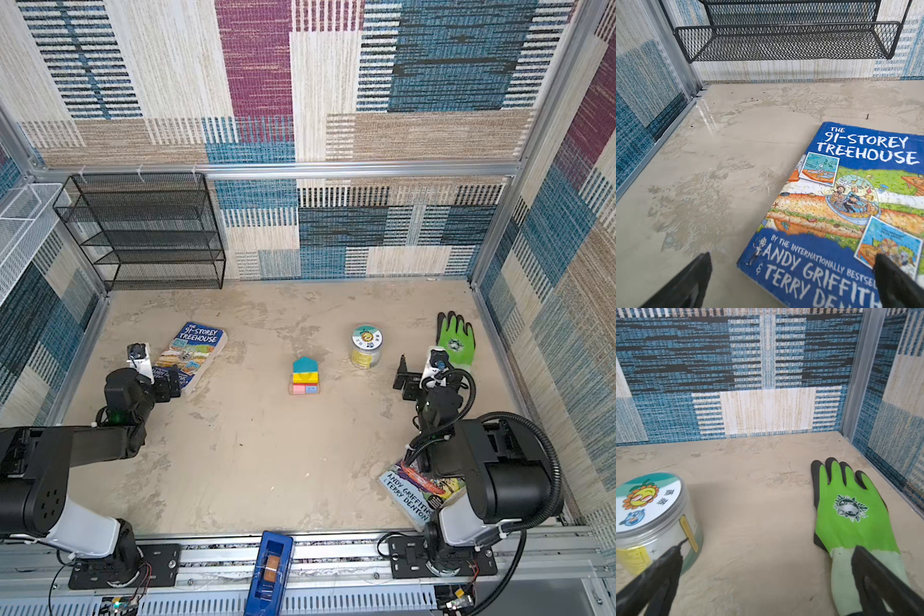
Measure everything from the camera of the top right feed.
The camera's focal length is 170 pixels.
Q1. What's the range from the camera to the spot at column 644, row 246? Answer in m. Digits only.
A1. 0.197

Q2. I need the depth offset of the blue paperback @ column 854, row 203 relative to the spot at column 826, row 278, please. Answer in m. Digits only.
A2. 0.032

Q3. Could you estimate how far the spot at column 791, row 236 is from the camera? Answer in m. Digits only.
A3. 0.149

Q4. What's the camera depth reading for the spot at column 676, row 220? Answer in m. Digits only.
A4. 0.209

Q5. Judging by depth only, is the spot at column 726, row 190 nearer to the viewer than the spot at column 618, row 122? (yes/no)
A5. Yes

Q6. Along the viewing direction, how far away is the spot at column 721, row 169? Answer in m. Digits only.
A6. 0.248

